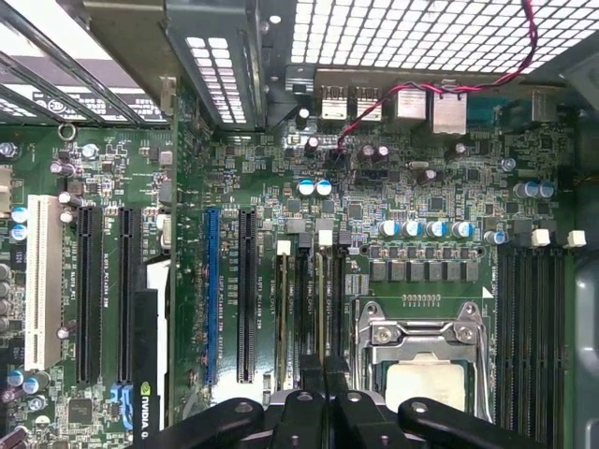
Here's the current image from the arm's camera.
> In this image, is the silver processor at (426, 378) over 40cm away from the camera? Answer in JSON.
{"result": false}
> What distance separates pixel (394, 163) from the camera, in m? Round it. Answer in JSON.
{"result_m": 0.20}
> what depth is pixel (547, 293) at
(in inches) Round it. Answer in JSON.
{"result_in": 8}
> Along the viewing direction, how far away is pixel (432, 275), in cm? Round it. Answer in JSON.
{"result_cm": 20}
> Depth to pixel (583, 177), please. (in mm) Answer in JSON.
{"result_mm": 204}
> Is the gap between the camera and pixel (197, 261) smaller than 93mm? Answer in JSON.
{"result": false}
